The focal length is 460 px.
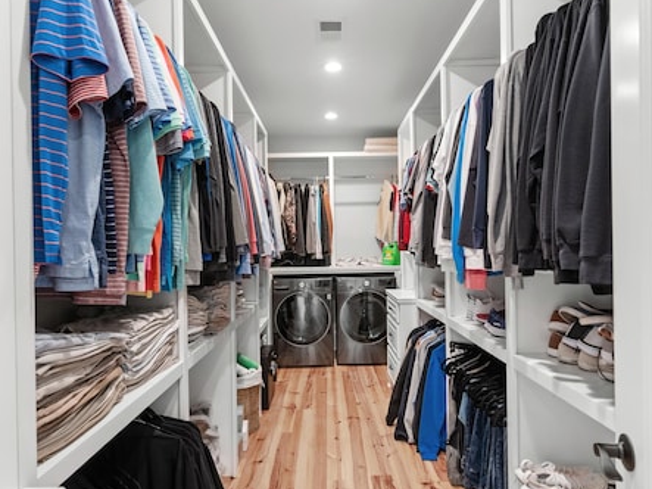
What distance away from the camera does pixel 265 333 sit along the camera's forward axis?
440 cm

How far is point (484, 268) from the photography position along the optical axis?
5.07ft

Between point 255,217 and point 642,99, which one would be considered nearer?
point 642,99

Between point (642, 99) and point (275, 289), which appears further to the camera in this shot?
point (275, 289)

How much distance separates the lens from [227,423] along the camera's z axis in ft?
7.82

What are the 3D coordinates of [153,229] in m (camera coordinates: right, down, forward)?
(-0.42, -0.04, 1.11)

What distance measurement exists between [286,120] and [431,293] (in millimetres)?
2645

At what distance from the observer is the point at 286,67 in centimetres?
343

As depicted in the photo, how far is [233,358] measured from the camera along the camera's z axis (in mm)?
2462

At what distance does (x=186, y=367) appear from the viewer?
1701 millimetres

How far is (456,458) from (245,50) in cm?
285

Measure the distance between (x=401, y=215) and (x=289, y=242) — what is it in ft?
5.66

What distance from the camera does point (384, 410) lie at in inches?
134

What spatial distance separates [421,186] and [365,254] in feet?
10.0

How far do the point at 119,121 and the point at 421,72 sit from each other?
3.02 m

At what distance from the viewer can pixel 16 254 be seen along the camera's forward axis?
0.78 meters

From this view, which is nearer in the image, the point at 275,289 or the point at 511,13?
the point at 511,13

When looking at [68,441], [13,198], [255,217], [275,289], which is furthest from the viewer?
[275,289]

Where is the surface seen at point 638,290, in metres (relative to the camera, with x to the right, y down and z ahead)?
(0.56, 0.08, 0.81)

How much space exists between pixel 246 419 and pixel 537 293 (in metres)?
2.02

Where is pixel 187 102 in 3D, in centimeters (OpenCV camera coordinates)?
(-44, -45, 146)

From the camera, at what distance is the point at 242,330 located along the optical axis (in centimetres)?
332

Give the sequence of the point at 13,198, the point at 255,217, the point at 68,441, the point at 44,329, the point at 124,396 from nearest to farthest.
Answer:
the point at 13,198
the point at 68,441
the point at 124,396
the point at 44,329
the point at 255,217
